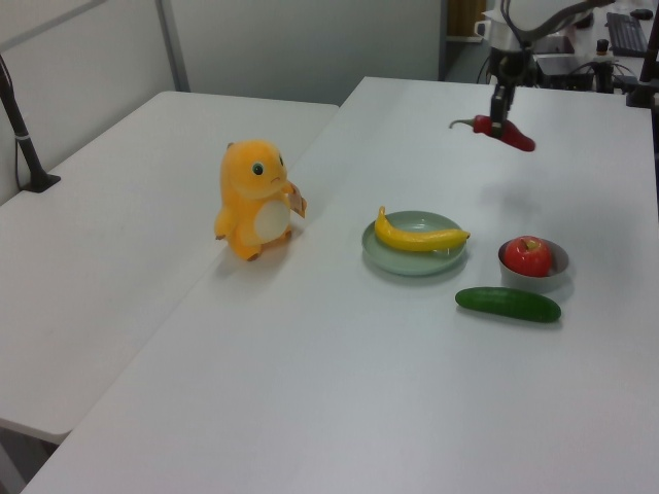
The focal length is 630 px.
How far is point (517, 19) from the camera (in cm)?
101.7
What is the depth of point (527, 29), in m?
1.016
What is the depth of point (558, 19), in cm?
98.6
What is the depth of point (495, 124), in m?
1.250
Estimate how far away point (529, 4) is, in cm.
99.3
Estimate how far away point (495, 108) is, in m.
1.205
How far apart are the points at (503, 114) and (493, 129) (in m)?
0.052
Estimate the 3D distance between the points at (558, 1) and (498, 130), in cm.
31.9
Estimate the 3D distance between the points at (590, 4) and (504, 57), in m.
0.233
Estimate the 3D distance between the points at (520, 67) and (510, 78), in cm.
2.7
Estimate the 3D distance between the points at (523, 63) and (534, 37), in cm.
14.8
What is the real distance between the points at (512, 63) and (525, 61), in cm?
2.9
